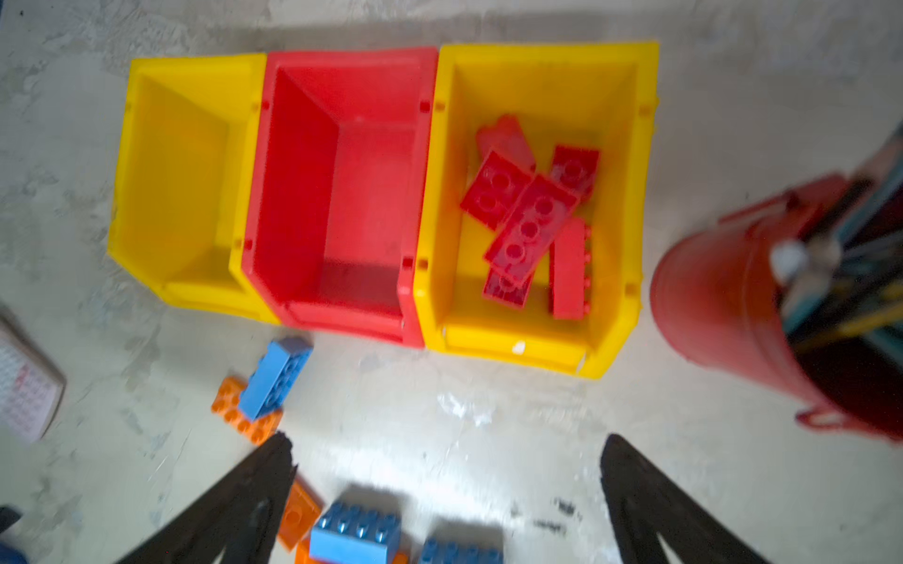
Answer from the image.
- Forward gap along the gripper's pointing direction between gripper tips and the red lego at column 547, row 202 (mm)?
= 142
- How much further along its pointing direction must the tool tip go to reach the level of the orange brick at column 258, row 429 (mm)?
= 138
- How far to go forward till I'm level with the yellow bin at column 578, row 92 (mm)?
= 162
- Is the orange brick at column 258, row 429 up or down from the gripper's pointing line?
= down
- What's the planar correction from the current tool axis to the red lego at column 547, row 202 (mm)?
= right: 68 / up: 36
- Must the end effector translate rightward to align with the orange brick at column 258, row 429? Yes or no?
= no
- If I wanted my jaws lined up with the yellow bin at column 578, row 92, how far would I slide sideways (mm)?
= right: 85
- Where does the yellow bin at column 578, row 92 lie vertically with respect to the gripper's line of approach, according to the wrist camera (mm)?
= up: 95
